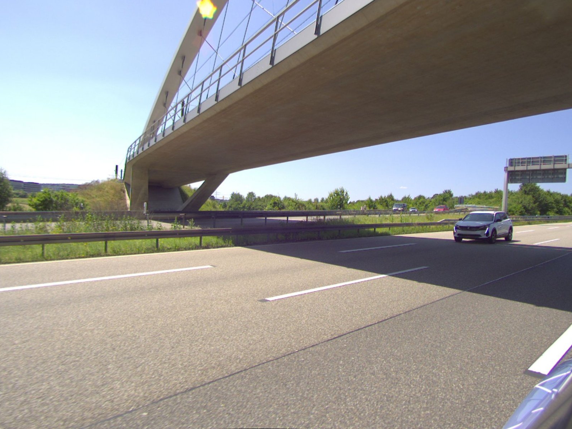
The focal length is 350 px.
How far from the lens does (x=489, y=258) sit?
12107 millimetres

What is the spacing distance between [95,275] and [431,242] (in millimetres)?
15609

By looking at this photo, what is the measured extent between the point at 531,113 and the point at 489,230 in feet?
18.5

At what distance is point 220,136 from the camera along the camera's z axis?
21298 millimetres

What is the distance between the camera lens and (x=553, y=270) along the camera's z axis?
9734 millimetres

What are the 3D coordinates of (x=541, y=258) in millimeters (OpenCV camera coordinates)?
(8323, 1381, 12238)

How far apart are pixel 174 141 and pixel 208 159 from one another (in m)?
8.74

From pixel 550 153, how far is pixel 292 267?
54299 millimetres

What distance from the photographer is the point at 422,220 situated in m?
31.1

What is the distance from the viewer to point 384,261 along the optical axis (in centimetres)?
1109

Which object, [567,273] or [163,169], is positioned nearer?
[567,273]

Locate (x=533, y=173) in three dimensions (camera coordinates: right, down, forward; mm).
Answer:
(34397, -5461, 52000)

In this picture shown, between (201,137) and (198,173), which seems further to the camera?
(198,173)

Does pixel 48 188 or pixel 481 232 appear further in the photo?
pixel 48 188

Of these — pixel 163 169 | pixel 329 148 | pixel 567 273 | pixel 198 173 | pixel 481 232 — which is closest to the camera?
pixel 567 273

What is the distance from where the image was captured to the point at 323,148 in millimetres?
24419

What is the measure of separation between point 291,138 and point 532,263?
1391cm

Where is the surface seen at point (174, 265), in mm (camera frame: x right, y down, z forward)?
(-3089, 1366, 9674)

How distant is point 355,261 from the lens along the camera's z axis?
10.9 metres

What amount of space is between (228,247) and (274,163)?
61.8ft

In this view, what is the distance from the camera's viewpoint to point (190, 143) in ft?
75.5

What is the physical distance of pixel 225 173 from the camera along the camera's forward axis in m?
40.7

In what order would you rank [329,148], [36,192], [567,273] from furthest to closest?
1. [36,192]
2. [329,148]
3. [567,273]
